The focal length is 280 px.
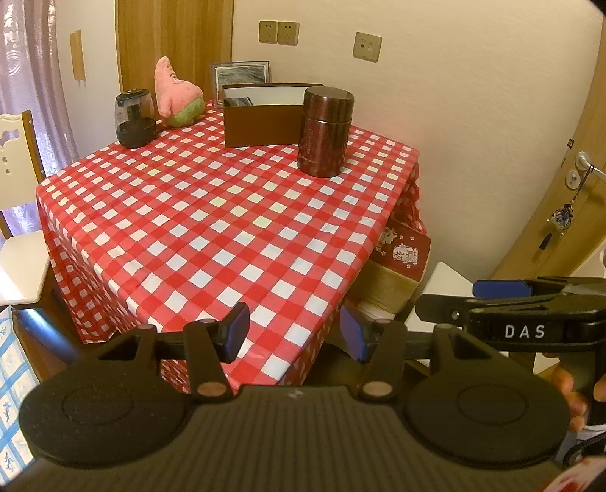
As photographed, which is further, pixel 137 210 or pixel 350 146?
pixel 350 146

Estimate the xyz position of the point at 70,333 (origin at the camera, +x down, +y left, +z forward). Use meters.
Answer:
(0.421, 1.030, 0.926)

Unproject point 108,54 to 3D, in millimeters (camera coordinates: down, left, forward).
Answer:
(-588, 597, 596)

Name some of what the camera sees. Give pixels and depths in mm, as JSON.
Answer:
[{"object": "open brown box", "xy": [261, 123], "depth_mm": 684}, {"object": "pink plush star", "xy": [175, 93], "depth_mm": 714}, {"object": "table", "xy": [212, 212], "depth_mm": 518}, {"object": "tall brown lidded canister", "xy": [326, 131], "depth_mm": 562}]

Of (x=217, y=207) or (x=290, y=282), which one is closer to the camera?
(x=290, y=282)

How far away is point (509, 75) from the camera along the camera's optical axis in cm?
53.3

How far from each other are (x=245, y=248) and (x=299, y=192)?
19.3 centimetres

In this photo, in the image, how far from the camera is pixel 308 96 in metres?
0.534

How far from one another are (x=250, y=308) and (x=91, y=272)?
312mm

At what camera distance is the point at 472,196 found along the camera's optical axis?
0.819 metres

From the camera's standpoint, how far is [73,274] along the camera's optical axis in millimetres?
693

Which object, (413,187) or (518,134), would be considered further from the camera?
(413,187)

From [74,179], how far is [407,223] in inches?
42.61

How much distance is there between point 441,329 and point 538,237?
0.898m

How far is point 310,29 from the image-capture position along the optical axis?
76.5 centimetres

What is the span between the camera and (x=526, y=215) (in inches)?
28.76

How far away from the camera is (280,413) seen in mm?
52

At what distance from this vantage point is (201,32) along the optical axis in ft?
2.539
